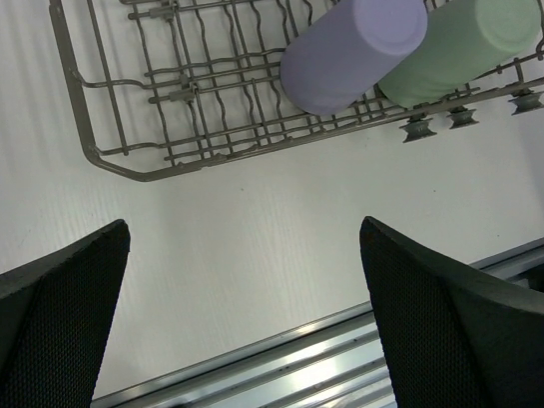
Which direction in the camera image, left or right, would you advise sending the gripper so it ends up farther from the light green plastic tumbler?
Left.
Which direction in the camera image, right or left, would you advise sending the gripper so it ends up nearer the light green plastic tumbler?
Right.
